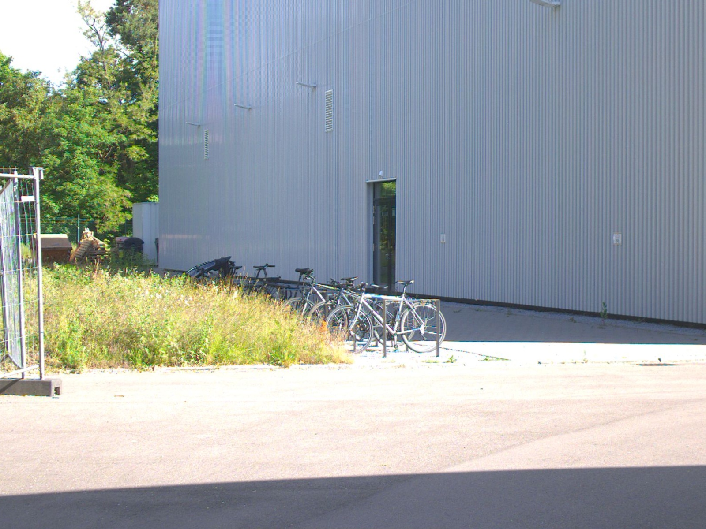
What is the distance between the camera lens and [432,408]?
1291 centimetres

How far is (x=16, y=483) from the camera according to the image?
9.06 metres

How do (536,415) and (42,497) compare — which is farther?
(536,415)

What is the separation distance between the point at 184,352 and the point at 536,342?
644 centimetres

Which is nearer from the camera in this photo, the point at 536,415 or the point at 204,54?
the point at 536,415

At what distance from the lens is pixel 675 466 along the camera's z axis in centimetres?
1008

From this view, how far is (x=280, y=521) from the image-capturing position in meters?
7.93

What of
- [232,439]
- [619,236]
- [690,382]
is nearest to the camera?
[232,439]

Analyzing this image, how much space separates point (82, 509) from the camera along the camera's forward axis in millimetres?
8253

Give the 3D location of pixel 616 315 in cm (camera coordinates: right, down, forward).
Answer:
(458, 88, 2638)

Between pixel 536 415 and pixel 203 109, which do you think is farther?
pixel 203 109

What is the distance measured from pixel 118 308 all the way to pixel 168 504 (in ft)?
34.2

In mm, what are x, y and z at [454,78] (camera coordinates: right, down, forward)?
(2351, -4293, 35142)

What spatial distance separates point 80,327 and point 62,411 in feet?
16.8

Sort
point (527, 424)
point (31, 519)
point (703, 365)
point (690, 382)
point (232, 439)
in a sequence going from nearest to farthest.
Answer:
point (31, 519) → point (232, 439) → point (527, 424) → point (690, 382) → point (703, 365)

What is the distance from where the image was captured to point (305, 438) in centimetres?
1095

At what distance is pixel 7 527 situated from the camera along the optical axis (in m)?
7.74

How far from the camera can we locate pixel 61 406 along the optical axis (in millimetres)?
12718

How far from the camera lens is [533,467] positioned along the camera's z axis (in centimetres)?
990

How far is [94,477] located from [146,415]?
112 inches

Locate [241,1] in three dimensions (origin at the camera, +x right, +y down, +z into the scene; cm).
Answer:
(-407, -955, 5521)

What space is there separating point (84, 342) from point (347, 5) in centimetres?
2708

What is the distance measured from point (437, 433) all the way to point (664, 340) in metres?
12.3
